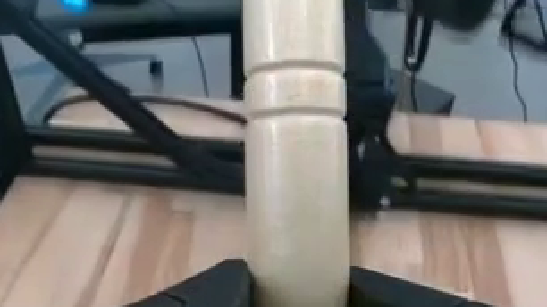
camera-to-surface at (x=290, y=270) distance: 0.09 m
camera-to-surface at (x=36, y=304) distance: 0.52 m
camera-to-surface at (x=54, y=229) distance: 0.59 m
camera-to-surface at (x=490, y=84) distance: 2.38 m
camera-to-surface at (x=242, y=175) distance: 0.63 m
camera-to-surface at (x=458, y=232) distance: 0.61 m
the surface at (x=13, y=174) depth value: 0.65 m
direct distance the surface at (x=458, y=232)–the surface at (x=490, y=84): 1.92 m
